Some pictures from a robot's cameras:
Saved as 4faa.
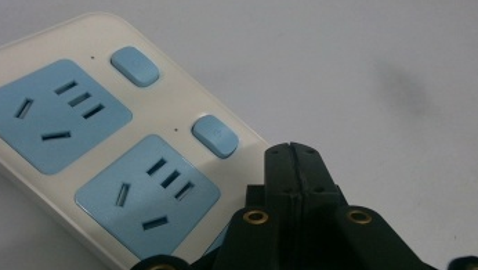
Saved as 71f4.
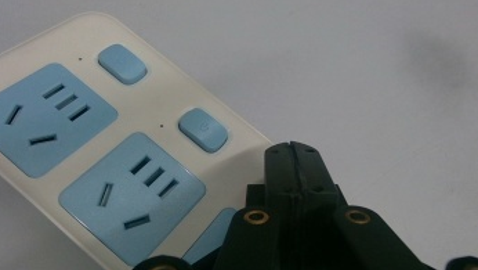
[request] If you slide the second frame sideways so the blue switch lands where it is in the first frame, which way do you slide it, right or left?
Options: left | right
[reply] right
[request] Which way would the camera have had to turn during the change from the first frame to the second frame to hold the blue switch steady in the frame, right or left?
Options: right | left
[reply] left
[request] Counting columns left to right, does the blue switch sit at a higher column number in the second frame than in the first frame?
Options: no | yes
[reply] no
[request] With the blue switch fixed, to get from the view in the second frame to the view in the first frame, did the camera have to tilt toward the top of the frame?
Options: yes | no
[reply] yes
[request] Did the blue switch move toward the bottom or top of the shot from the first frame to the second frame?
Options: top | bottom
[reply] top
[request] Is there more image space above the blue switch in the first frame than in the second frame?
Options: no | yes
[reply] yes
